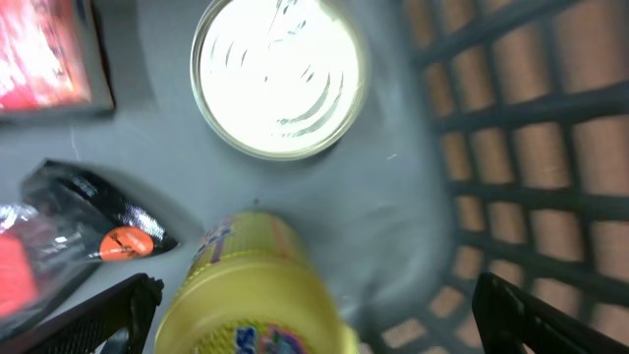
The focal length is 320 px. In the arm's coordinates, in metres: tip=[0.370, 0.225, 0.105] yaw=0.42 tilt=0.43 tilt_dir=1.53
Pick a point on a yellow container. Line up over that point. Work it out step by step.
Yellow container: pixel (252, 306)
Where the gripper would land: (311, 290)
Error right in the image ≈ -0.018 m
Error up in the image ≈ 0.002 m
Image right, in the arm's axes = (cos(yaw), sin(yaw)) = (cos(0.42), sin(0.42)) = (0.913, 0.408)
Image up, in the arm's axes = (-sin(yaw), cos(yaw)) = (-0.408, 0.913)
Move = error right × image right + error up × image up = -0.018 × (0.913, 0.408) + 0.002 × (-0.408, 0.913) = (-0.017, -0.006) m
Goal = tip + move = (0.370, 0.225) + (-0.017, -0.006) = (0.353, 0.219) m
Distance to move = √((-0.017)² + (-0.006)²) = 0.018 m
Lined up already (within 0.02 m)? 0.018 < 0.02, so yes
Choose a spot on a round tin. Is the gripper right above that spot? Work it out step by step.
Round tin: pixel (278, 62)
Where the gripper would land: (311, 290)
Error right in the image ≈ -0.006 m
Error up in the image ≈ 0.078 m
Image right, in the arm's axes = (cos(yaw), sin(yaw)) = (cos(0.42), sin(0.42)) = (0.913, 0.408)
Image up, in the arm's axes = (-sin(yaw), cos(yaw)) = (-0.408, 0.913)
Move = error right × image right + error up × image up = -0.006 × (0.913, 0.408) + 0.078 × (-0.408, 0.913) = (-0.037, 0.069) m
Goal = tip + move = (0.370, 0.225) + (-0.037, 0.069) = (0.333, 0.294) m
Distance to move = √((-0.037)² + 0.069²) = 0.078 m
Lined up (within 0.02 m)? 0.078 ≥ 0.02, so no
